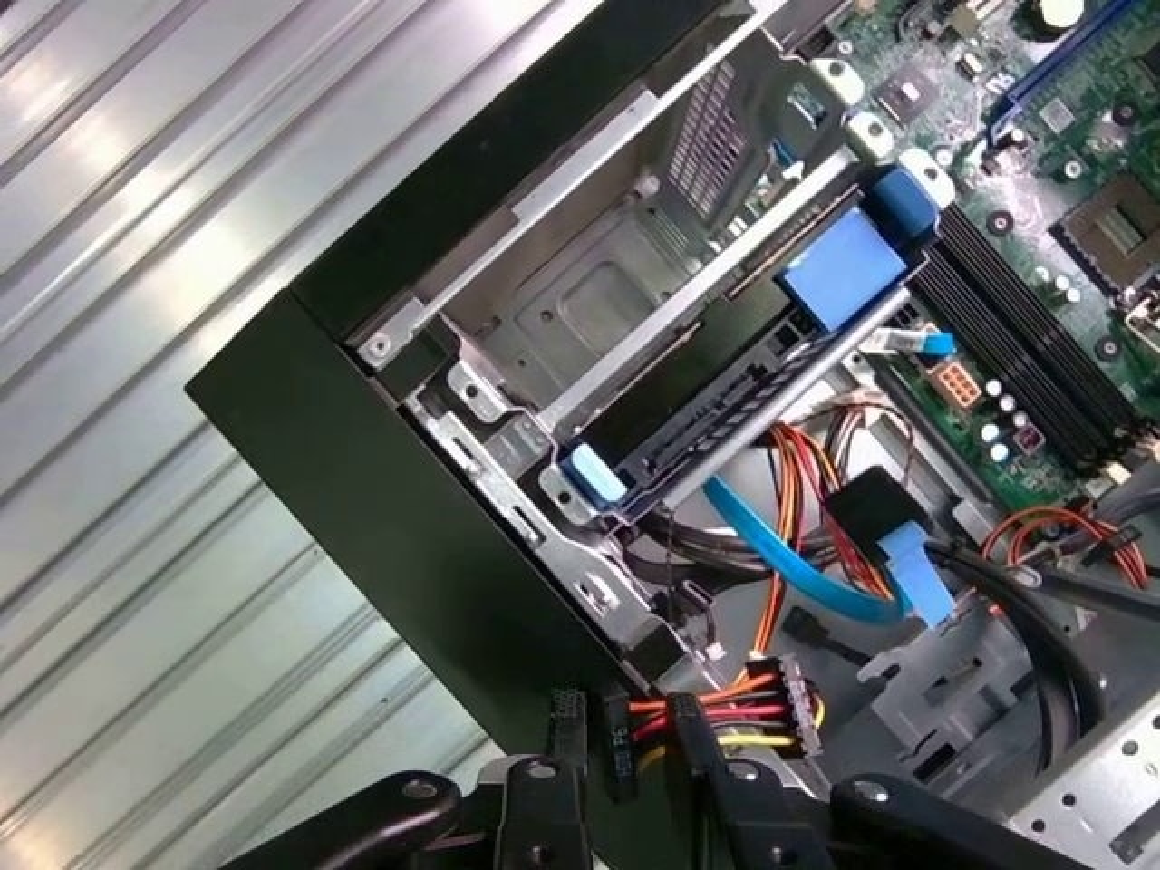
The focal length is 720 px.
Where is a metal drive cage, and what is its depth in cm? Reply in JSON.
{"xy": [599, 309], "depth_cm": 34.0}
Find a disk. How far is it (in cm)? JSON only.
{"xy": [725, 390], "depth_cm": 19.0}
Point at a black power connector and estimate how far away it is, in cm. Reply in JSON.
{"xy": [792, 700], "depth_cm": 17.5}
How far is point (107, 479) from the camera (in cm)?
34.9
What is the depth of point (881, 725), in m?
0.306
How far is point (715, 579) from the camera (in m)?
0.273
